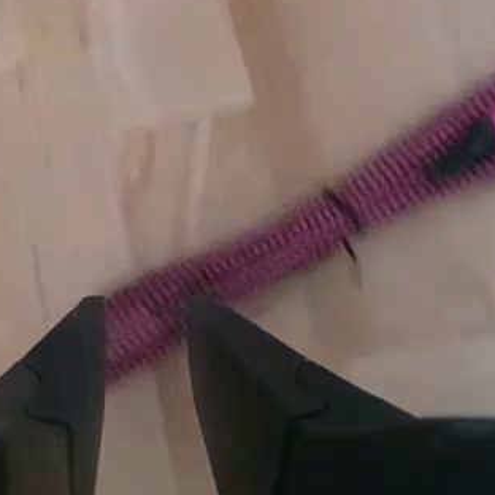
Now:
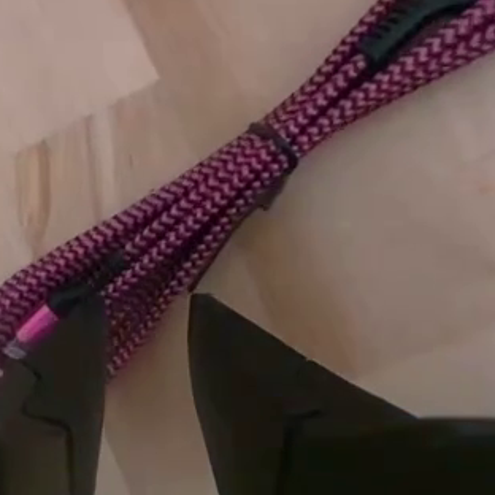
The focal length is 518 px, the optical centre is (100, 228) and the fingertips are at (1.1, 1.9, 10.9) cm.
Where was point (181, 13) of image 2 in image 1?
[281, 59]
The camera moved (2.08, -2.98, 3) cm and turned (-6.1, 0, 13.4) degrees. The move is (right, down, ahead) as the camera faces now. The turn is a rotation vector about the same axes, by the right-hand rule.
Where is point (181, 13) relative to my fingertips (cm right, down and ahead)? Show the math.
Match in image 1: (281, 59)
Lens distortion: small
Without the rotation = (281, 59) rotated by (6.1, 0, -13.4) degrees = (237, -44)
Parallax in y = -44 − 13 = -57 px
Pixels from centre = -44 − 228 = -272 px
Depth = (focal length × move down − pixels from centre × move ahead) / parallax = (518 × (-2.98) − (-272) × 3) / (-57) = (-1543.64 − (-816)) / (-57) = -727.64 / (-57) = 12.8 cm
Right of the camera = (x − centre x) × depth / focal length = (181 − 100) × 12.8 / 518 = 2.0 cm
Down from the camera = (y − centre y) × depth / focal length = (13 − 228) × 12.8 / 518 = -5.3 cm
From the fingertips = (right, down, depth) − fingertips = (2.0, -5.3, 12.8) − (1.1, 1.9, 10.9) = (0.9, -7.2, 1.9) cm
Between the fingers? no
